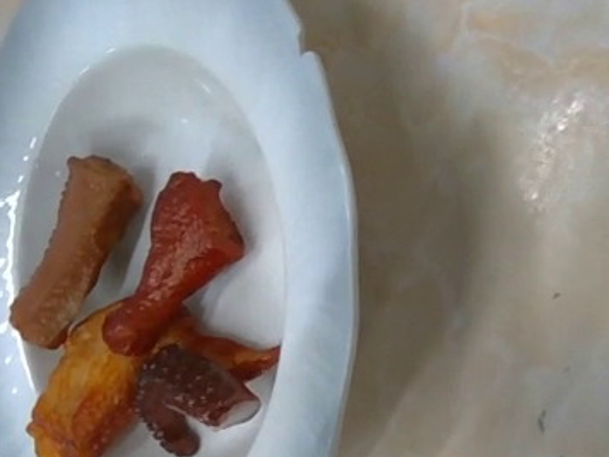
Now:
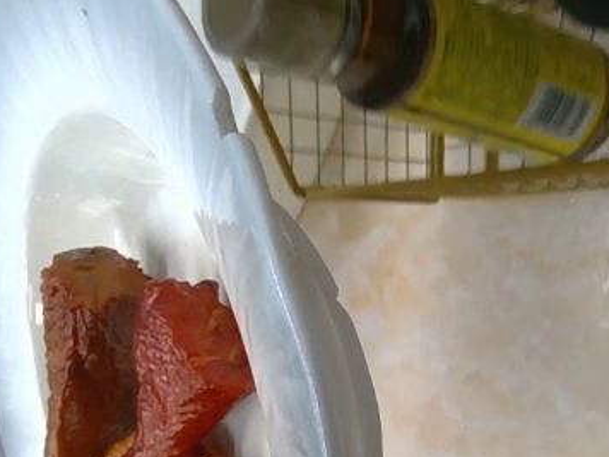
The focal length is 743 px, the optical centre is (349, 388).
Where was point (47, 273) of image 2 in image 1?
moved
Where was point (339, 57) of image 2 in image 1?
out of view
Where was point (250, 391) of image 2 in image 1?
moved
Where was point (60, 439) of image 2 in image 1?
moved
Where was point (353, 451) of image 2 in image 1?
moved
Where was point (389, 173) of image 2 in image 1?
out of view
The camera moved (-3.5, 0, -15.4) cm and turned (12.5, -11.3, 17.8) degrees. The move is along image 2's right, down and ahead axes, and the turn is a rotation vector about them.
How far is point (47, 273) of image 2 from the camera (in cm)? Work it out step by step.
In image 1: it moved, so can't triangulate
Depth ≈ 18.0 cm
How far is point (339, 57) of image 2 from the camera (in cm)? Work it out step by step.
In image 1: out of view, so can't triangulate
Depth ≈ 18.5 cm
